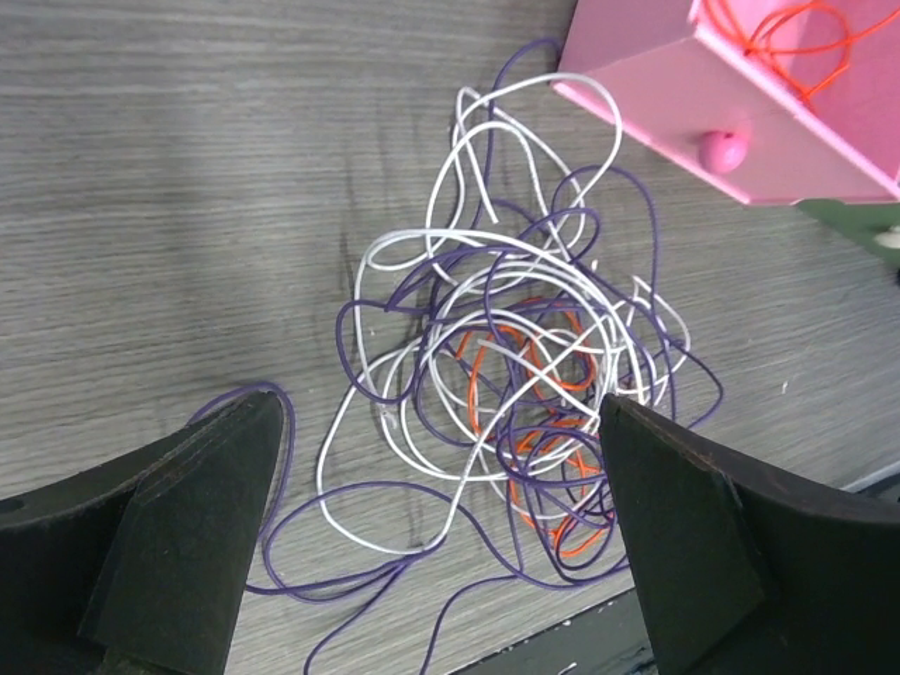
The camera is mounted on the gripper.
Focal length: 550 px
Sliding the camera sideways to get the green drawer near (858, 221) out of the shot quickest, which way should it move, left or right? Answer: left
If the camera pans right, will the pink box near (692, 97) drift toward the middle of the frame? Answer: yes
